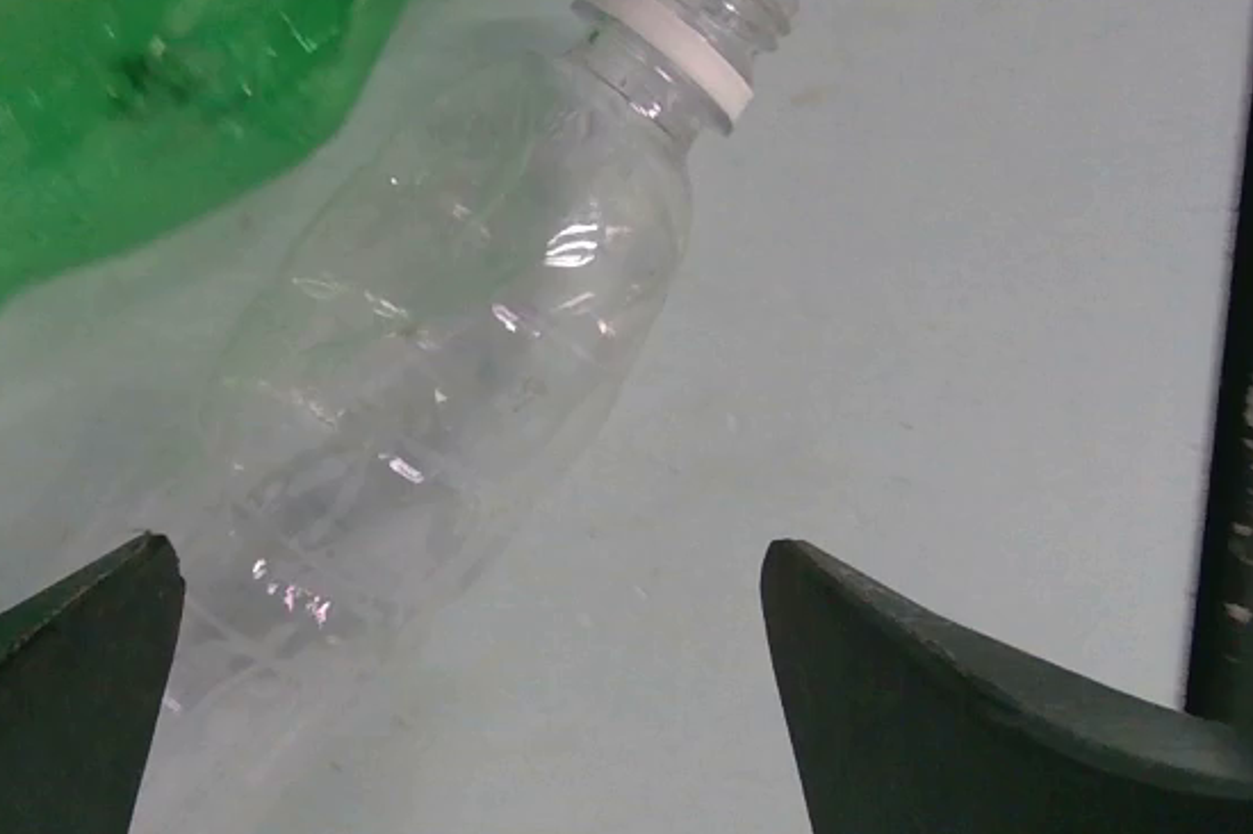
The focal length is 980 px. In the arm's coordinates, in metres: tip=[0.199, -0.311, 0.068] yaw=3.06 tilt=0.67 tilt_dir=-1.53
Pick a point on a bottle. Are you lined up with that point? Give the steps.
Bottle: at (429, 354)
Going straight down, the gripper lands at: (500, 466)
Gap right in the image ≈ -0.014 m
Gap up in the image ≈ 0.024 m
Image right, in the arm's axes = (cos(yaw), sin(yaw)) = (cos(3.06), sin(3.06)) = (-0.997, 0.082)
Image up, in the arm's axes = (-sin(yaw), cos(yaw)) = (-0.082, -0.997)
Move = gap right × image right + gap up × image up = -0.014 × (-0.997, 0.082) + 0.024 × (-0.082, -0.997) = (0.012, -0.025) m
New position = tip + move = (0.199, -0.311) + (0.012, -0.025) = (0.211, -0.336) m
Distance to move = √(0.012² + (-0.025)²) = 0.028 m
Lined up (within 0.02 m)? 0.028 ≥ 0.02, so no
